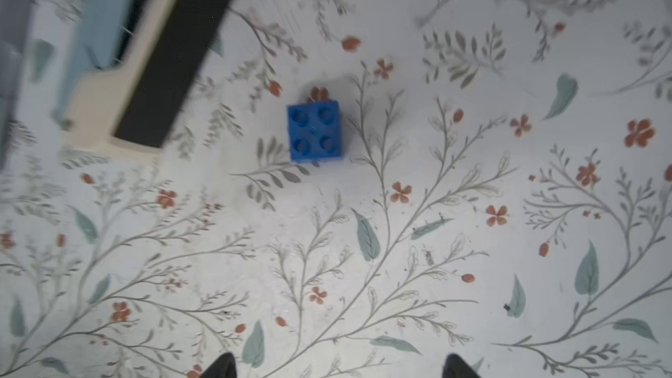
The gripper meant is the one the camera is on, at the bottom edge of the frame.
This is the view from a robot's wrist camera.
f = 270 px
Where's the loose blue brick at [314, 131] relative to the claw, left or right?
left
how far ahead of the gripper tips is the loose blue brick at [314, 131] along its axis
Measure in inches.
around 4.2 inches
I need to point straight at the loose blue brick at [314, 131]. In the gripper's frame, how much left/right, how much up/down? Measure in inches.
0.7 inches left, 2.2 inches up
